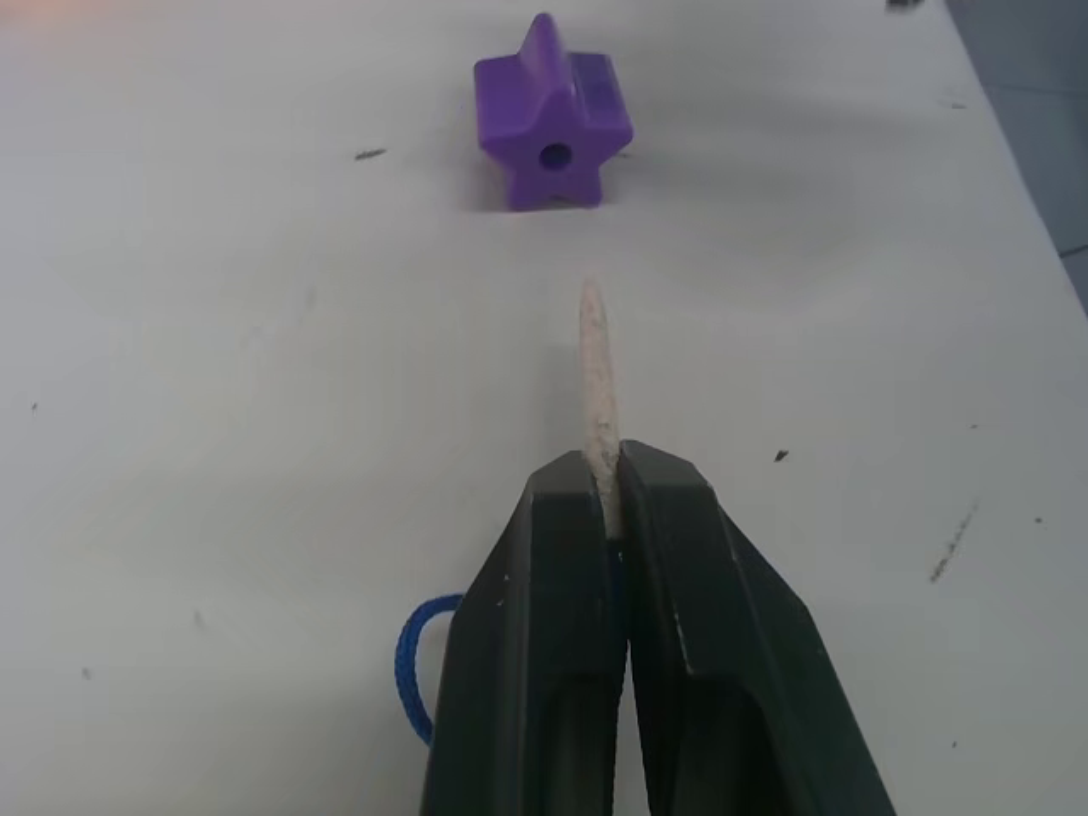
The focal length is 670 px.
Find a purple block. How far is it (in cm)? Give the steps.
Location: (553, 119)
Endpoints: (525, 40), (576, 202)
Size in pixels = √((576 - 525)² + (202 - 40)²) = 170 px
Actual size ≈ 3.7 cm
Depth = focal length × actual size / size in pixels = 670 × 3.7 / 170 = 14.6 cm
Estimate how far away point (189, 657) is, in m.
0.10
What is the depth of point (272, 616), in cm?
10.9
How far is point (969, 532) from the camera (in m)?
0.12
